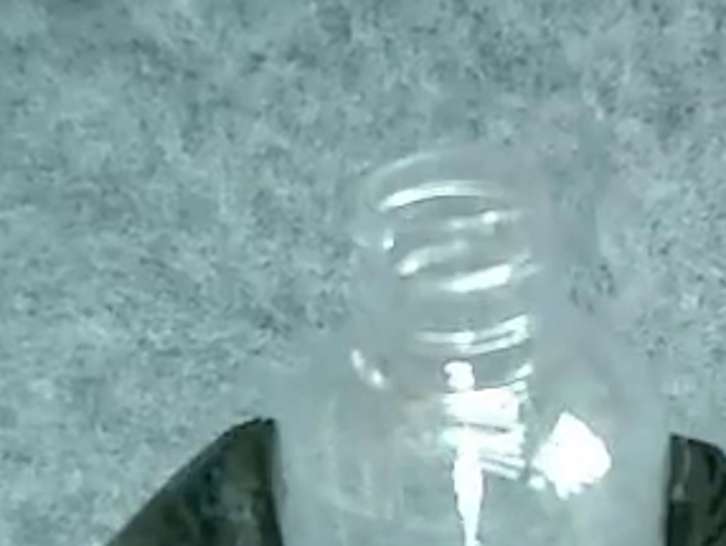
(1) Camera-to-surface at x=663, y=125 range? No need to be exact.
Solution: 195mm
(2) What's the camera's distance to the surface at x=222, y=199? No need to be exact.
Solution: 192mm
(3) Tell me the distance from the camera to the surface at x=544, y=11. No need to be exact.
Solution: 191mm
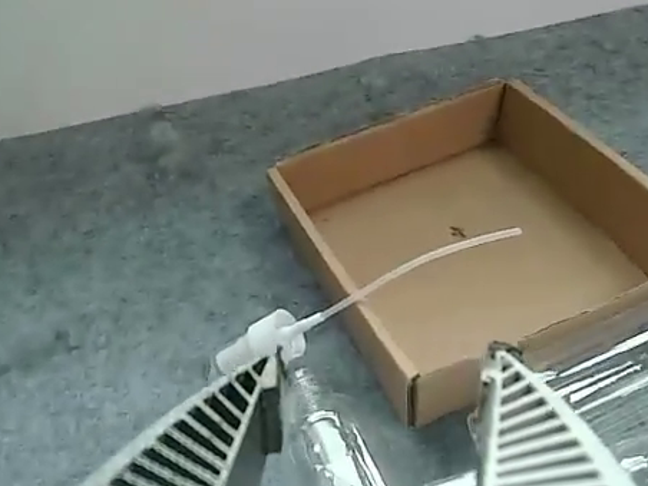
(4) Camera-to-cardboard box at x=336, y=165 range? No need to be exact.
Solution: 356mm
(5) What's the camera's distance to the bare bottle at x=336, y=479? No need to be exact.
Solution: 263mm
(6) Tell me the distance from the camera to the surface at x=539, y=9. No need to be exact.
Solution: 481mm
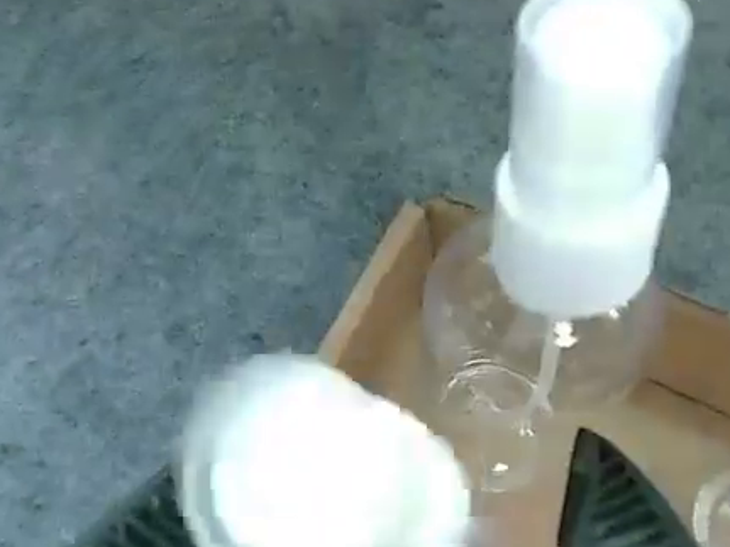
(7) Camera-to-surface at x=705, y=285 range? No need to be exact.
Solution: 226mm
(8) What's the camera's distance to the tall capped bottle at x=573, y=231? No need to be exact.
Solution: 99mm
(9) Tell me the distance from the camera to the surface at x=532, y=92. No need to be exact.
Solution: 88mm
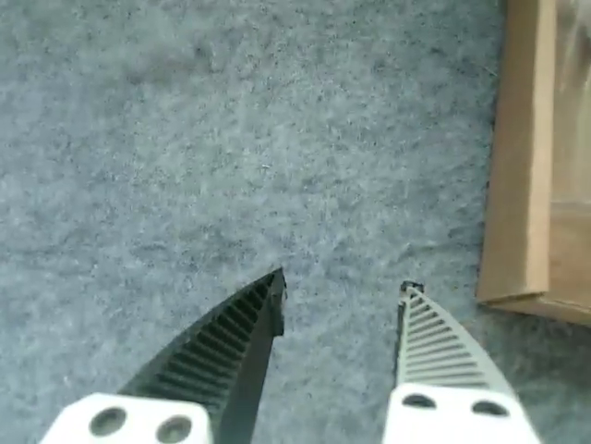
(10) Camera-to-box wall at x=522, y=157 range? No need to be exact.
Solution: 133mm
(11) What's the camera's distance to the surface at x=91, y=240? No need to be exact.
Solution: 169mm
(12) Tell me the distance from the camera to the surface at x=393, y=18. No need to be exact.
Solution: 180mm
